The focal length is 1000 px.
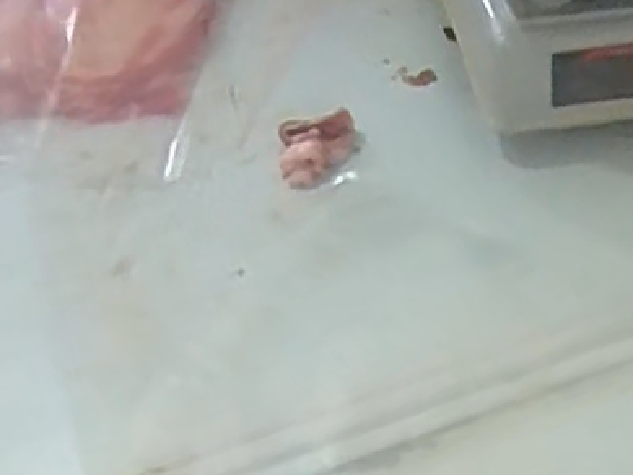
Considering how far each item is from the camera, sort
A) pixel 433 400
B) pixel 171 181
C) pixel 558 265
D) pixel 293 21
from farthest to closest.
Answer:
pixel 293 21
pixel 171 181
pixel 558 265
pixel 433 400

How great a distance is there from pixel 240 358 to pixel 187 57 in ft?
0.73

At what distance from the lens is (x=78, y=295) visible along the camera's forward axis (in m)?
0.55

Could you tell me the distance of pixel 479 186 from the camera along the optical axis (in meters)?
0.57

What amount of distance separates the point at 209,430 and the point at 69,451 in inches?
2.56

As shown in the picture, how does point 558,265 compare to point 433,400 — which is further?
point 558,265

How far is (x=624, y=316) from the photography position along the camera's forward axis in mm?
512

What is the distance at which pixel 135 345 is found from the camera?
20.73 inches

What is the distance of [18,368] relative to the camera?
53.1cm

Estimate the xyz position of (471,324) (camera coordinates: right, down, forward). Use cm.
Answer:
(8.0, 4.5, 51.5)

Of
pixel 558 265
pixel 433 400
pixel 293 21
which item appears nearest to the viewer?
pixel 433 400

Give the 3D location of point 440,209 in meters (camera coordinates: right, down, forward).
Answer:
(0.070, -0.016, 0.562)

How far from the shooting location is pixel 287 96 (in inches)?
24.70

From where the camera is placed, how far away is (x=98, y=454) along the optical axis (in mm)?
487

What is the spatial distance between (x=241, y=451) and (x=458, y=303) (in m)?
0.13

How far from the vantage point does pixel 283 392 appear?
49.7cm

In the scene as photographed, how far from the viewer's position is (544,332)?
50.9cm

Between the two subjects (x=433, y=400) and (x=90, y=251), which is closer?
(x=433, y=400)

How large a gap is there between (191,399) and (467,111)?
241 mm

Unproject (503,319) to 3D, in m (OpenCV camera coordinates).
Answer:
(0.097, 0.043, 0.517)

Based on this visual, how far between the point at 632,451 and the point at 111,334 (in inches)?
10.47

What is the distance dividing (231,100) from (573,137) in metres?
0.21
